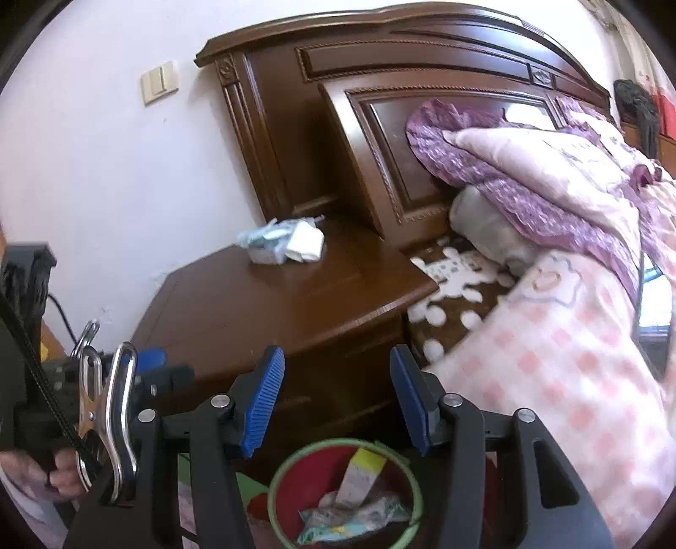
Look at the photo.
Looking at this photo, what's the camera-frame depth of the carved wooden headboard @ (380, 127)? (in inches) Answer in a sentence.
From the lens, the carved wooden headboard @ (380, 127) is about 15.6 in away.
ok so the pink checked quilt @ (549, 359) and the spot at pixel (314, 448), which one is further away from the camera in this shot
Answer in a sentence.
Comparing the spot at pixel (314, 448) and the pink checked quilt @ (549, 359), the more distant object is the spot at pixel (314, 448).
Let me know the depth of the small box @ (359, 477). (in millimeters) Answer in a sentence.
The small box @ (359, 477) has a depth from the camera of 348 mm.
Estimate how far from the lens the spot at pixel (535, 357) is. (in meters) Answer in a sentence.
The camera sees the spot at pixel (535, 357) at a depth of 0.158 m.
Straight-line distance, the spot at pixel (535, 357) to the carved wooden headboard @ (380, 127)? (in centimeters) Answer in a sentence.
The spot at pixel (535, 357) and the carved wooden headboard @ (380, 127) are 42.1 cm apart.
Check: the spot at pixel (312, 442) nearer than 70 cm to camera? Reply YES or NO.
YES
